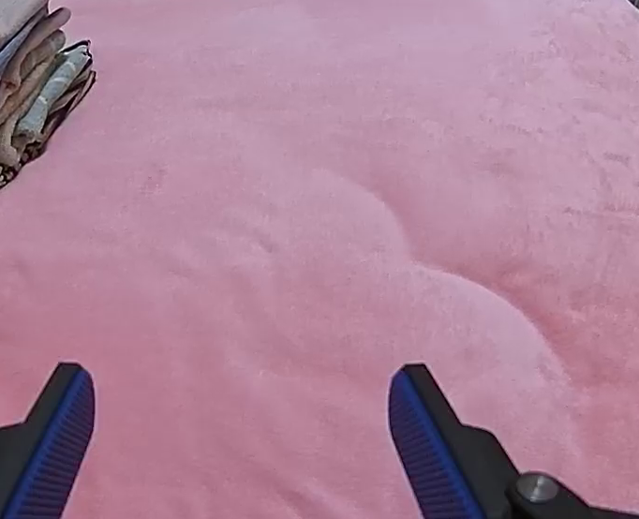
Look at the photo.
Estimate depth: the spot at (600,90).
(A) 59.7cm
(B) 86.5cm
(A)
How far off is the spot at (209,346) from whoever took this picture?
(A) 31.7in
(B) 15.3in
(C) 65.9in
(B)
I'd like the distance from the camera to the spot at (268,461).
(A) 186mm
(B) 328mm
(B)
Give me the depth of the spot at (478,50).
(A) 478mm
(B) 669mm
(B)
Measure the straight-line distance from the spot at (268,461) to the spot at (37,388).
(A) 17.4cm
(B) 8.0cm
(A)
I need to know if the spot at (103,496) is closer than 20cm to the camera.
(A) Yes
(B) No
(B)
